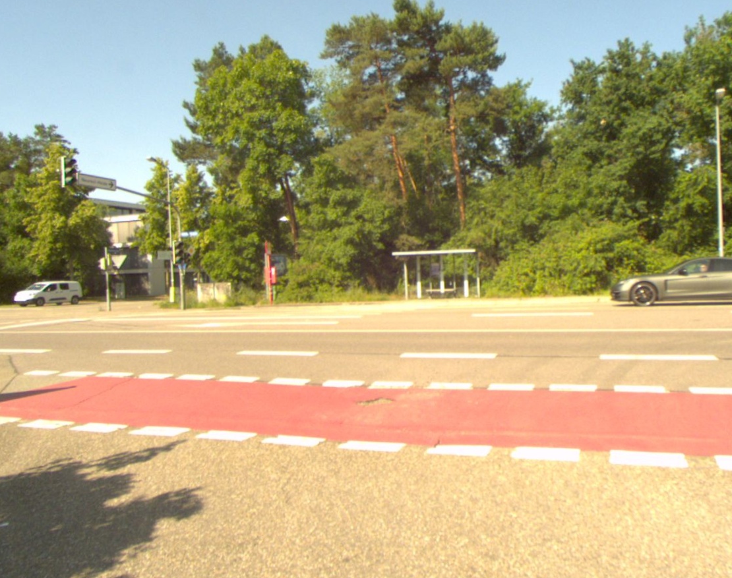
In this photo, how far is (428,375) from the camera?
833cm

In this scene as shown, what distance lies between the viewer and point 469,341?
37.6ft

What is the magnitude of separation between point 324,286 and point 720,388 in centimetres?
2728

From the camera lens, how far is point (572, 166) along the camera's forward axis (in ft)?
117

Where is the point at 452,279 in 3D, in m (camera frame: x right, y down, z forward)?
(4.74, -0.50, 31.78)

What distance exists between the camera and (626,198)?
33198 millimetres

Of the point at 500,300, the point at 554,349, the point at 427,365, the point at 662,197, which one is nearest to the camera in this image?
the point at 427,365

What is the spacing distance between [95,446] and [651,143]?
1264 inches

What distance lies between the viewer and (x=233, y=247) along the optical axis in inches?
1408

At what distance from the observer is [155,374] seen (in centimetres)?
951

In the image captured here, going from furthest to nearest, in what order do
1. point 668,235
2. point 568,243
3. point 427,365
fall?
point 668,235, point 568,243, point 427,365

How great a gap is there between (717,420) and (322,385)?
4.78 metres

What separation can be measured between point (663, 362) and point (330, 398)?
4744 millimetres

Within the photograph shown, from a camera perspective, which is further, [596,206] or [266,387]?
[596,206]

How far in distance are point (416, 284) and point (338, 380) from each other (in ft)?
87.7

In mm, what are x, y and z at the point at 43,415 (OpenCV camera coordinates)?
(-3741, 1489, 7357)

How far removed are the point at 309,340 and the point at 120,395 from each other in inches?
194

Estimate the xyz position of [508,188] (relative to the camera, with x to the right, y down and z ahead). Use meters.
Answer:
(8.34, -5.78, 34.13)

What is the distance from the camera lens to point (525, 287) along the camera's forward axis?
92.2 ft

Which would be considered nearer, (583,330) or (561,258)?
(583,330)

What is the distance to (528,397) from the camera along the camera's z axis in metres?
6.82

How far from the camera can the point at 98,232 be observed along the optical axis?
175 ft

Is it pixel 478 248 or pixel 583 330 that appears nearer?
pixel 583 330
